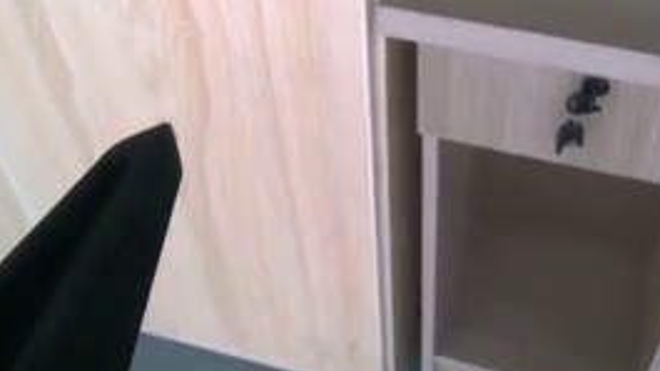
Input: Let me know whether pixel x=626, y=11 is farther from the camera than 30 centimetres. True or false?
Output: True
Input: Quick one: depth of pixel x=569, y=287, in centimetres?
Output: Around 102.6 centimetres
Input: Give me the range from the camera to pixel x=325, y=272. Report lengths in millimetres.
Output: Around 859 millimetres
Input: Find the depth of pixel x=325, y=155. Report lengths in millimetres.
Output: Around 723 millimetres
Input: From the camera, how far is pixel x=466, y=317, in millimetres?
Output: Around 1015 millimetres
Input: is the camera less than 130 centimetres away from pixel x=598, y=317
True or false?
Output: True
